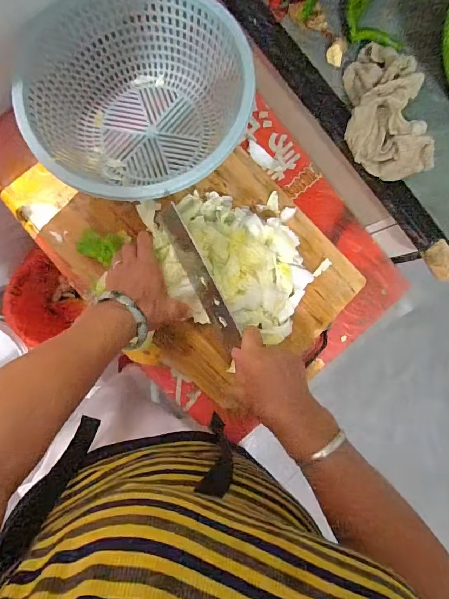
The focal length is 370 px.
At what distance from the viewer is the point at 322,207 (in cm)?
58.6

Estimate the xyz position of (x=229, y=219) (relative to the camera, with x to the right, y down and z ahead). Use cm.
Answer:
(0.7, -11.6, 53.3)

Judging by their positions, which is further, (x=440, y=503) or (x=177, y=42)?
(x=440, y=503)

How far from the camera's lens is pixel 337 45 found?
0.432 meters

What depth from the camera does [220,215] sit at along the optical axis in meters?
0.530

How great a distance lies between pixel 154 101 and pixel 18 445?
1.556ft

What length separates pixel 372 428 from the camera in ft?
4.116

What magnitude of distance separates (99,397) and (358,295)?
1.636 ft

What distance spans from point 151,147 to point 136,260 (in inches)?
7.16

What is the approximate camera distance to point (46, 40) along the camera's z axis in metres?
0.457

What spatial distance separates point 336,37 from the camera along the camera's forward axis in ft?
1.411

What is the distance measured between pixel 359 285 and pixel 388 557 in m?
0.361

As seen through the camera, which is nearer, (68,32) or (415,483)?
(68,32)

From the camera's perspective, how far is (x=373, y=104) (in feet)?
1.349

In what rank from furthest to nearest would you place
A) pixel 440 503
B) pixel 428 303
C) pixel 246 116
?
pixel 440 503 → pixel 428 303 → pixel 246 116

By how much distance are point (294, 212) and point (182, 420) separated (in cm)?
36.0

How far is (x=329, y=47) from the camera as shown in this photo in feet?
1.429

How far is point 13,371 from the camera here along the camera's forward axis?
288mm

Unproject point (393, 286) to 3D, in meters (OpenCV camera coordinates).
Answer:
(0.273, -0.021, 0.596)

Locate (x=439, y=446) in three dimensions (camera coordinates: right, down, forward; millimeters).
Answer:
(800, 544, 1371)

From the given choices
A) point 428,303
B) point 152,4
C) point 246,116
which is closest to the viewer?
point 246,116

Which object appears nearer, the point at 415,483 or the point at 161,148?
the point at 161,148

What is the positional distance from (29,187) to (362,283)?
51.6cm
